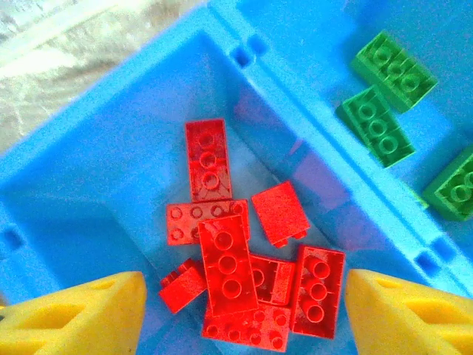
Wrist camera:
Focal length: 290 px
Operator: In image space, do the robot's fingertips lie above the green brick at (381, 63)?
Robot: No
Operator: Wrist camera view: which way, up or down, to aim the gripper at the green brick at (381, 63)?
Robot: Up
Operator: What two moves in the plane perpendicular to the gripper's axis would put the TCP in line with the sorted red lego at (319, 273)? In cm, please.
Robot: 5.8cm right, 8.9cm down
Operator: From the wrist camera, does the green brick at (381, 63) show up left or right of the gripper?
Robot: Right
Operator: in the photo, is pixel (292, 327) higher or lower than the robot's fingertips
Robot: Lower
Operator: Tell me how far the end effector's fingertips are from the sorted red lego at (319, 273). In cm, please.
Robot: About 14.6cm
